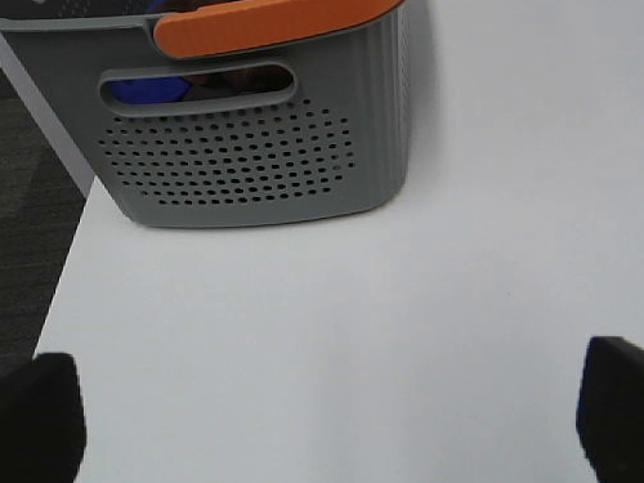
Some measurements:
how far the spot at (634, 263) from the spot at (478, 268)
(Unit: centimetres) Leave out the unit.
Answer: 9.9
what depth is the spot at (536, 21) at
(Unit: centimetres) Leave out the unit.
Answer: 60.4
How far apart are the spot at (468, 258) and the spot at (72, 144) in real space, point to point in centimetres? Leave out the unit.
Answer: 37.5
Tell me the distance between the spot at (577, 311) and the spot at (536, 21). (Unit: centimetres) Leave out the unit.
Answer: 32.7
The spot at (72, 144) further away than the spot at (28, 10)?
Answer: Yes.
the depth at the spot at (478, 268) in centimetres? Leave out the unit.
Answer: 43.4
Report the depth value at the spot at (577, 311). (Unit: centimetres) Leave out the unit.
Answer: 40.3
